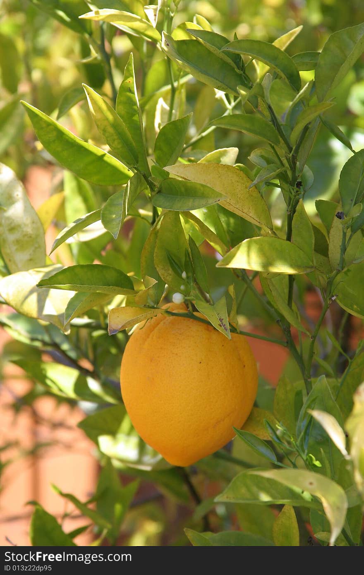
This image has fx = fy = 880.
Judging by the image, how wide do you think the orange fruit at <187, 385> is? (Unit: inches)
Roughly 2.9 in.
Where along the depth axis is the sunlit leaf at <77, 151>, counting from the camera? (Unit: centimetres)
I'd say 46.0 cm.
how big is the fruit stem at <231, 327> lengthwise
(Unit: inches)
I'd say 2.8 in.
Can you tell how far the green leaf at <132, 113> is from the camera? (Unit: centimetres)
45.4 cm or so.
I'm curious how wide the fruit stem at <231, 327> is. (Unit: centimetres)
roughly 0.3 cm
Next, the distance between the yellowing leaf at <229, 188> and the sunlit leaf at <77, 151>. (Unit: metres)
Estimated: 0.083 m.
